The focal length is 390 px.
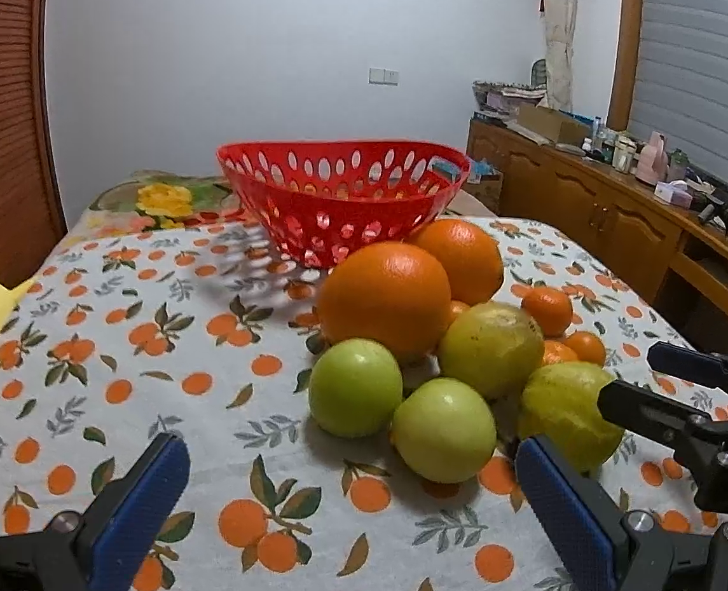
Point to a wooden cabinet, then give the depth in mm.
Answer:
[613,221], 1309 mm

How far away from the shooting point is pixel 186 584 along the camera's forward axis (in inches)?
4.94

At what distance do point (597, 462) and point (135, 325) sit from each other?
0.334m

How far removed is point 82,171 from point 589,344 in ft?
8.169

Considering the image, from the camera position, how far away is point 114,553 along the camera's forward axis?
2.22 inches

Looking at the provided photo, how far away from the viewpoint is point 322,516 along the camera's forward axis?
0.167m

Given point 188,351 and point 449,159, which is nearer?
point 188,351

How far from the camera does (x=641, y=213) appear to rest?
116.6 cm

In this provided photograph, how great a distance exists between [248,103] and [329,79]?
463mm

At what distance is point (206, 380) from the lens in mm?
236

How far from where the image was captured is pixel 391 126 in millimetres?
2188

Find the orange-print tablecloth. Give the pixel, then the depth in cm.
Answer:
[244, 513], 16.3 cm

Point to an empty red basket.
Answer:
(343, 199)

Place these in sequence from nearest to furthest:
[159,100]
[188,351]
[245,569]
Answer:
[245,569] → [188,351] → [159,100]

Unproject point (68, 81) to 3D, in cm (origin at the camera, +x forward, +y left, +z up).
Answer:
(144.9, 161.2, 123.8)

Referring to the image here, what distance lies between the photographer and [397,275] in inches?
8.77

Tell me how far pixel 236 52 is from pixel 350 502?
2.195 metres

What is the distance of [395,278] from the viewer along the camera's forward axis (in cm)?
22.2

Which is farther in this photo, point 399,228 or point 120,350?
point 399,228

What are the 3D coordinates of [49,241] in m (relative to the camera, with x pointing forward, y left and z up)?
(0.946, 1.004, 0.198)
